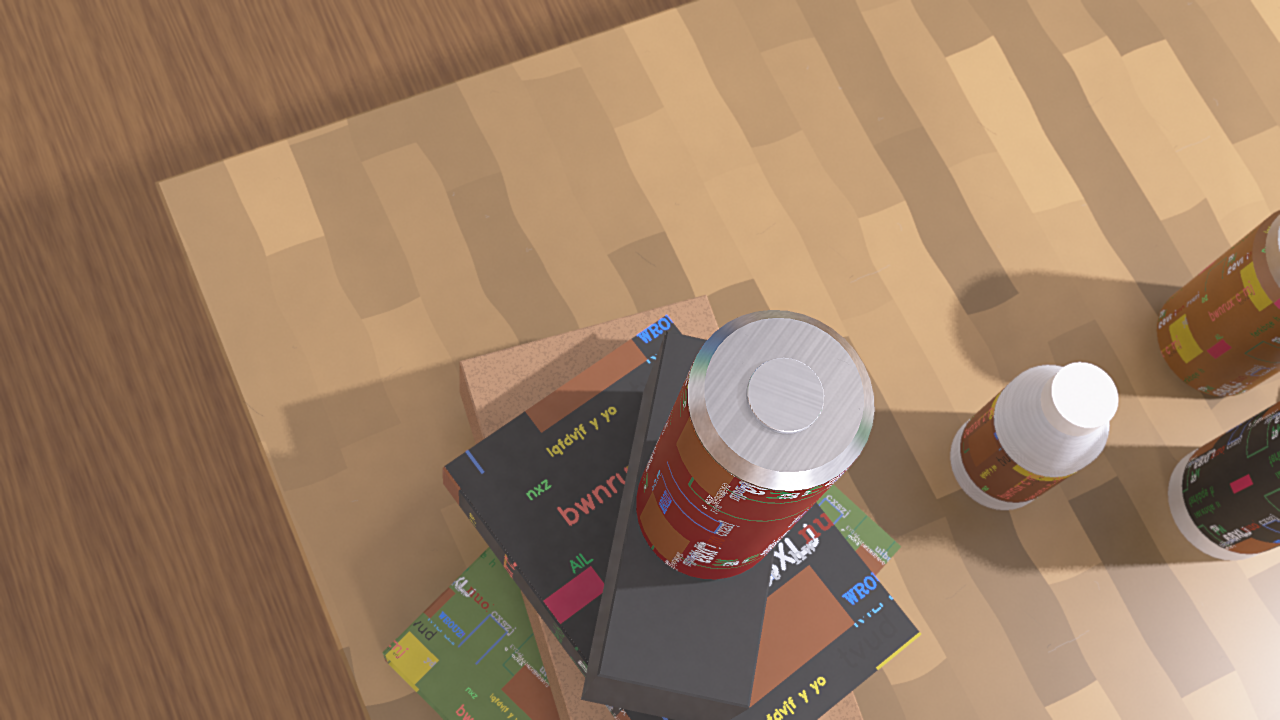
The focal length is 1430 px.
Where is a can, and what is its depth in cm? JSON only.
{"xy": [739, 464], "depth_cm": 38.9}
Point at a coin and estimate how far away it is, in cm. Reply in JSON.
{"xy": [785, 395], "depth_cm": 39.3}
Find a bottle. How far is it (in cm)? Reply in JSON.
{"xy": [1034, 434], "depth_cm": 64.2}
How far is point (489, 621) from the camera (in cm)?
64.2
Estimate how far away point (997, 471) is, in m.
0.678
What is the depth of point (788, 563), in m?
0.594
